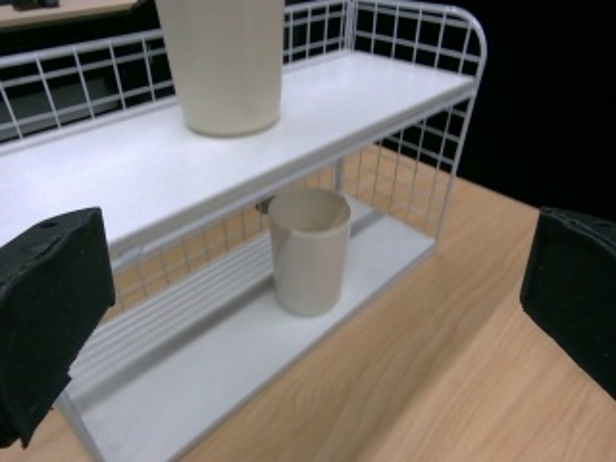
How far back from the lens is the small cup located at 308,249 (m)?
approximately 0.335 meters
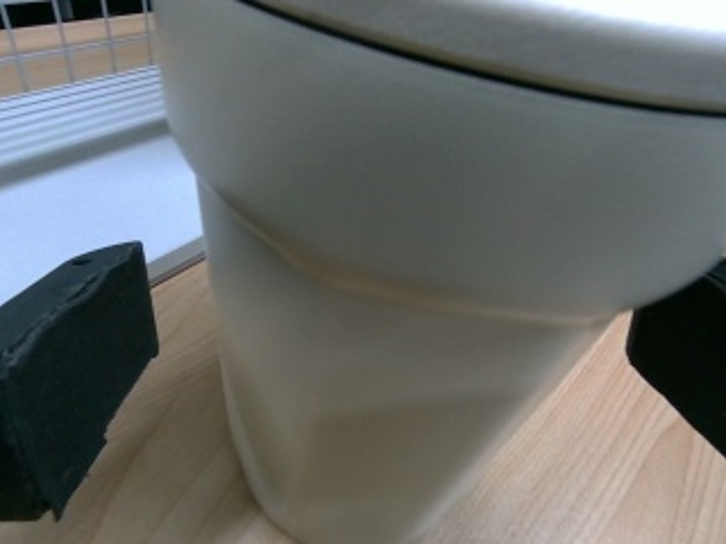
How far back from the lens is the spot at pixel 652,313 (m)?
approximately 0.080 meters
